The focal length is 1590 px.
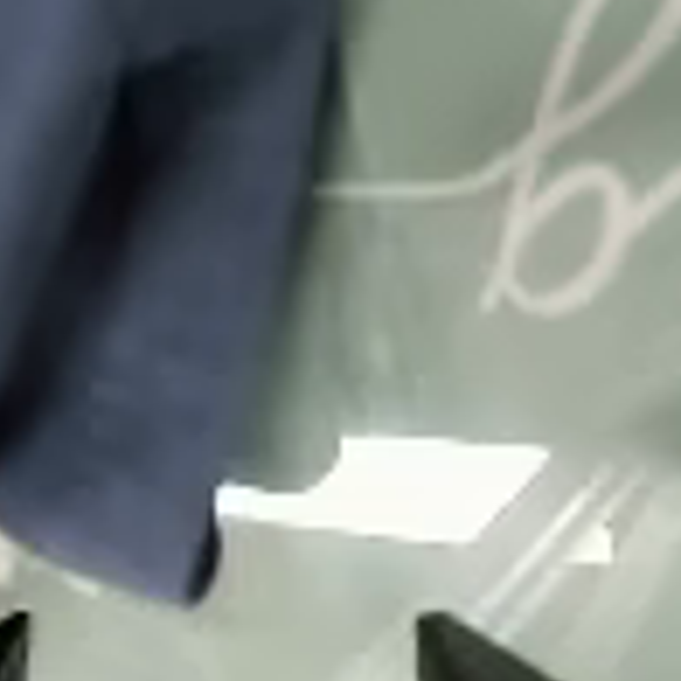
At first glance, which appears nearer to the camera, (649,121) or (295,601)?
(649,121)

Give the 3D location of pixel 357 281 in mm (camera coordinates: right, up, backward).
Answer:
(2, 7, -186)

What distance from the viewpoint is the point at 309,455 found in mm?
205

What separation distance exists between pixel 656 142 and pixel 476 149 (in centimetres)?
2.0

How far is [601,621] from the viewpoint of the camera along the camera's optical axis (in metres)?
0.19

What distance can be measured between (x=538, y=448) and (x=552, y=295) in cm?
2.0

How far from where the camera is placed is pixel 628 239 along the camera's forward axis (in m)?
0.16

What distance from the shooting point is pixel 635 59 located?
0.15m

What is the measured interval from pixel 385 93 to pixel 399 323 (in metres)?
0.03

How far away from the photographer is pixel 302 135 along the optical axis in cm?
17.6

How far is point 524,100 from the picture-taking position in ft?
0.53

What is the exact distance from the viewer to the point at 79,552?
23.2cm

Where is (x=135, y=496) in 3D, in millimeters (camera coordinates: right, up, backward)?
(-29, -22, -221)

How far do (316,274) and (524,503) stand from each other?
0.04 m

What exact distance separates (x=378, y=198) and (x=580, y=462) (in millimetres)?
37

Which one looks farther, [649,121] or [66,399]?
[66,399]

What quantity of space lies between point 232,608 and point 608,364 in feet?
0.27

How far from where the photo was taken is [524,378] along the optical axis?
0.18 m

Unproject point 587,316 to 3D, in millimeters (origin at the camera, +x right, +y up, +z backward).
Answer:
(26, 3, -171)

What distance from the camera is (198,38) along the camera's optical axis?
0.18 metres
